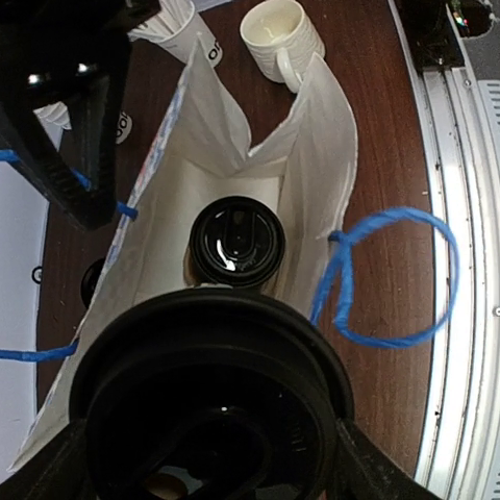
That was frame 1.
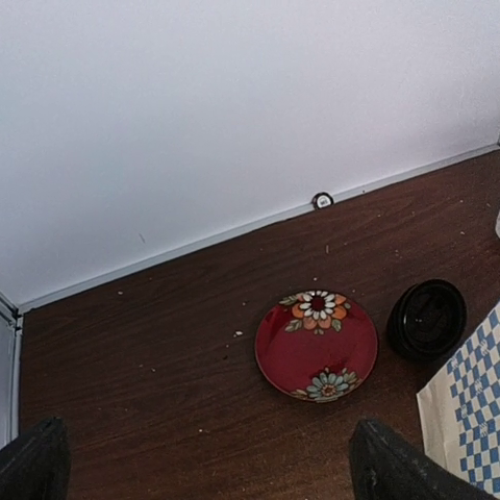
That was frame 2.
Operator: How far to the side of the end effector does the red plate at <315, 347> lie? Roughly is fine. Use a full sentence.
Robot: The side-to-side move that centers the gripper on the red plate at <315, 347> is 13 centimetres to the right.
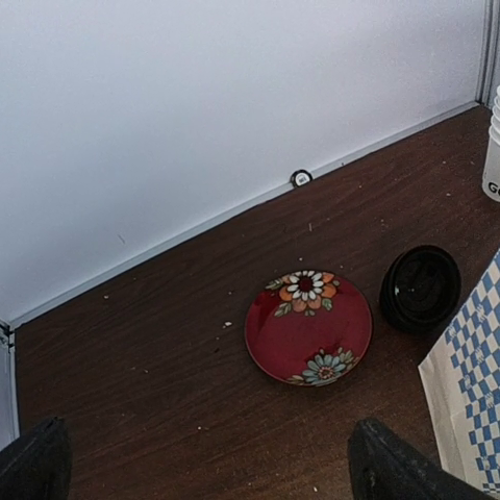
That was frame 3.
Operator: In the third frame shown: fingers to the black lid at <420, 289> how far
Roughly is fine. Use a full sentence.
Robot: Measured from the fingertips, the black lid at <420, 289> is 35 centimetres away.
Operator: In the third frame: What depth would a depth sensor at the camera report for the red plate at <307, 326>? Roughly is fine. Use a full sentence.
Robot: Measured from the camera, the red plate at <307, 326> is 42 centimetres away.
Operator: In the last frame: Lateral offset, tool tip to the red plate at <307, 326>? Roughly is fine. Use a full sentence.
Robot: The lateral shift required before the jaws line up with the red plate at <307, 326> is 12 centimetres to the right.
